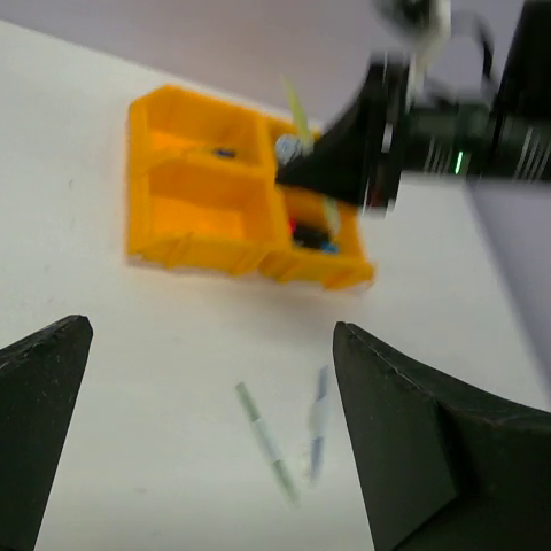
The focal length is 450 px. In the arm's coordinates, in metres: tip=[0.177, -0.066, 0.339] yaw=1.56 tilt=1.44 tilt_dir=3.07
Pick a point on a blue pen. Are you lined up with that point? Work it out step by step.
Blue pen: pixel (320, 413)
Going straight down, the gripper lands at: (62, 468)
Gap right in the picture ≈ 0.289 m
Gap up in the picture ≈ 0.084 m
Picture right, in the arm's axes = (cos(yaw), sin(yaw)) = (cos(1.56), sin(1.56)) = (0.011, 1.000)
Picture up, in the arm's axes = (-sin(yaw), cos(yaw)) = (-1.000, 0.011)
Move = gap right * picture right + gap up * picture up = 0.289 * (0.011, 1.000) + 0.084 * (-1.000, 0.011) = (-0.081, 0.290) m
Target = tip + move = (0.177, -0.066) + (-0.081, 0.290) = (0.096, 0.224) m
Length of the move = sqrt((-0.081)^2 + 0.290^2) = 0.301 m
Lined up (within 0.02 m)? 0.301 >= 0.02, so no
